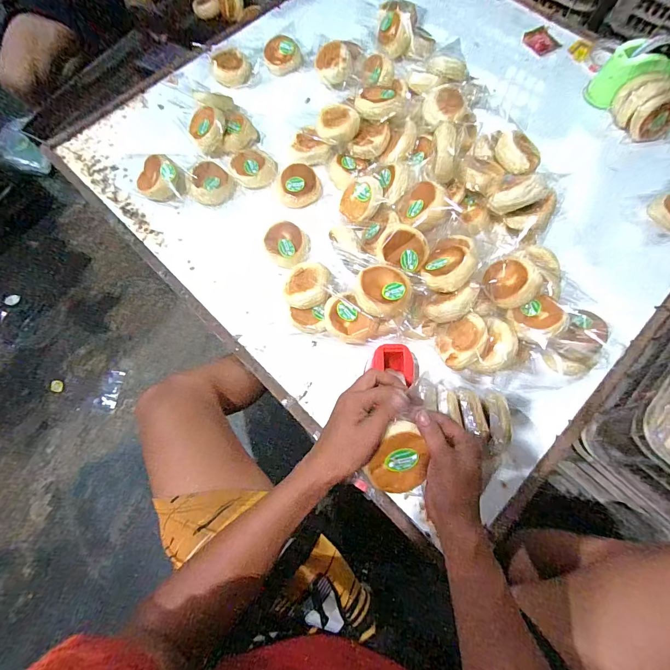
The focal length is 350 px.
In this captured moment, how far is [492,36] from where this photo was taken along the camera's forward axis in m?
0.949

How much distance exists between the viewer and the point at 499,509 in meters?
0.561

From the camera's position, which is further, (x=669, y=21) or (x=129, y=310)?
(x=669, y=21)

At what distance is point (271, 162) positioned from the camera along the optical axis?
30.38 inches

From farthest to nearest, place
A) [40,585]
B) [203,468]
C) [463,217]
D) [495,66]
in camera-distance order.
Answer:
[495,66] → [40,585] → [463,217] → [203,468]

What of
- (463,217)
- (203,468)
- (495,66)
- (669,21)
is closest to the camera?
(203,468)

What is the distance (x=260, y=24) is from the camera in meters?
0.930

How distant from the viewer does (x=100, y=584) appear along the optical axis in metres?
0.782

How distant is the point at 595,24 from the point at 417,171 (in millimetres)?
1068

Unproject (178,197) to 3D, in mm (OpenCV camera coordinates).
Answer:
(-327, -287, 734)

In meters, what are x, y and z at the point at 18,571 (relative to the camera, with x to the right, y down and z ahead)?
(-0.734, 0.549, 0.817)

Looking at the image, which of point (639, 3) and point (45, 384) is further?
point (639, 3)

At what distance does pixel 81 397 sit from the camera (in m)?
0.928

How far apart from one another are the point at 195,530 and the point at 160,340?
61.8 cm

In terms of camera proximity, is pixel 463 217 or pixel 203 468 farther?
pixel 463 217

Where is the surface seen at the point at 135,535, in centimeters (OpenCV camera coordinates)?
(-47.5, 47.7, 83.8)

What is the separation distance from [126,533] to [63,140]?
0.913 metres

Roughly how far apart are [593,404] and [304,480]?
0.536 m

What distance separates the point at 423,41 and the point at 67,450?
4.445 ft

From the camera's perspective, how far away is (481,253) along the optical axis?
68.4 centimetres

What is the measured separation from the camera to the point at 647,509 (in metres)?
0.600

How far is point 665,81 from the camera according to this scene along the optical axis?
756 mm

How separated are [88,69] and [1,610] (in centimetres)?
144.7
